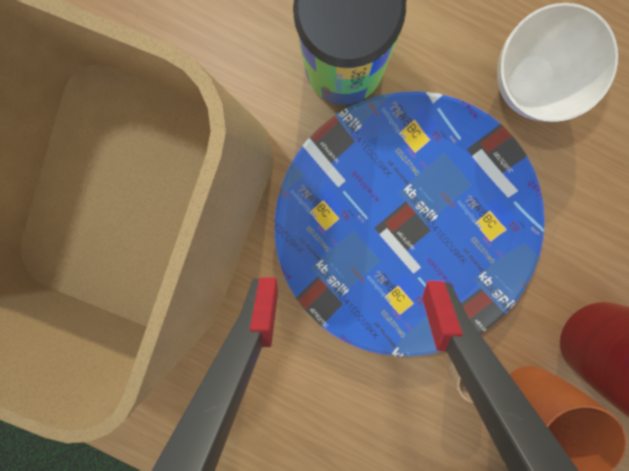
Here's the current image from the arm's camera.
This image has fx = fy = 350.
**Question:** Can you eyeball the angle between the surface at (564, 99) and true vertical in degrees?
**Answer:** 38 deg

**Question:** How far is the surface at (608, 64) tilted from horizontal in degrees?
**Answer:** 80 deg

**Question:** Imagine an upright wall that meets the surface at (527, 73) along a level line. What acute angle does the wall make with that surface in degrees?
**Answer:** 90 deg

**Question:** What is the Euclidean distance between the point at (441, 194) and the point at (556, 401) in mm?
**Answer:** 199 millimeters

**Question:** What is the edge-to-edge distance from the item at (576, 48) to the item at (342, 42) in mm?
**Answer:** 90 millimeters

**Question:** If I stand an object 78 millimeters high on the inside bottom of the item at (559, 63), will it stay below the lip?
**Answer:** no

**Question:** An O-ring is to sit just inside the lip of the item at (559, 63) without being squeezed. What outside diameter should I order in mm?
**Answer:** 87 millimeters

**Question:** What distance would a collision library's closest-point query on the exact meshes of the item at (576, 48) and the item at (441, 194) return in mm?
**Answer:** 14 millimeters

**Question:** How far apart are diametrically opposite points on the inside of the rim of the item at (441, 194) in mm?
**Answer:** 244 millimeters

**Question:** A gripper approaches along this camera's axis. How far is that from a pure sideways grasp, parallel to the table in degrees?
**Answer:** 82 deg

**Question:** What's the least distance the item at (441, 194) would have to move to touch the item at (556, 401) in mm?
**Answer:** 58 millimeters

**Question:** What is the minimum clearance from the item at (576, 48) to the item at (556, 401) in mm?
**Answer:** 227 millimeters

